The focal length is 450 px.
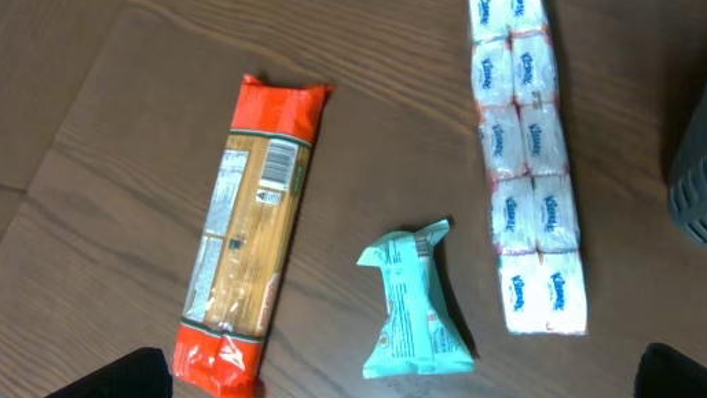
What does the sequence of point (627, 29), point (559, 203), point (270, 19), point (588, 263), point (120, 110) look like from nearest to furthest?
point (559, 203), point (588, 263), point (627, 29), point (270, 19), point (120, 110)

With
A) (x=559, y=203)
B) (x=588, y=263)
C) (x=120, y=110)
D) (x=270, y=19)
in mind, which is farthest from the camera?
(x=120, y=110)

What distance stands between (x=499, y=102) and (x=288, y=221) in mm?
208

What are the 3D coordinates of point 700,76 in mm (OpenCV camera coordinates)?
(280, -99, 347)

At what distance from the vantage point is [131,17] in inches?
21.43

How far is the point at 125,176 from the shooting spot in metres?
0.499

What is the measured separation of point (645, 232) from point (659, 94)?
0.376ft

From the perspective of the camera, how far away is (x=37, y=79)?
50.4 centimetres

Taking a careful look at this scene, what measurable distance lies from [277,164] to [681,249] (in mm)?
337

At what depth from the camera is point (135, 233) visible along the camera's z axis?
1.574 ft

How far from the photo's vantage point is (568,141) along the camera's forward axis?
367 mm

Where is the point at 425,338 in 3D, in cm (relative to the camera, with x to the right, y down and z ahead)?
(5.5, 10.6, 33.4)

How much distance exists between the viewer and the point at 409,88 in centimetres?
42.0

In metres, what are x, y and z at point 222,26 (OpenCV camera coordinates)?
(-0.143, -0.187, 0.501)

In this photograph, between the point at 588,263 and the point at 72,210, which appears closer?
the point at 588,263

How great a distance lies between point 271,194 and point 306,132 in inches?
2.58

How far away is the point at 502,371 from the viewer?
0.346m

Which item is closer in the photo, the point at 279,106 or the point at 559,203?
the point at 559,203

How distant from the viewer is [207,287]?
1.311 ft

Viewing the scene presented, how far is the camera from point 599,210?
34.9 cm

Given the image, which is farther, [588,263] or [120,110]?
[120,110]

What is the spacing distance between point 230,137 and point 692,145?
36.8 centimetres

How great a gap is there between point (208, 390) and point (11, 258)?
317mm
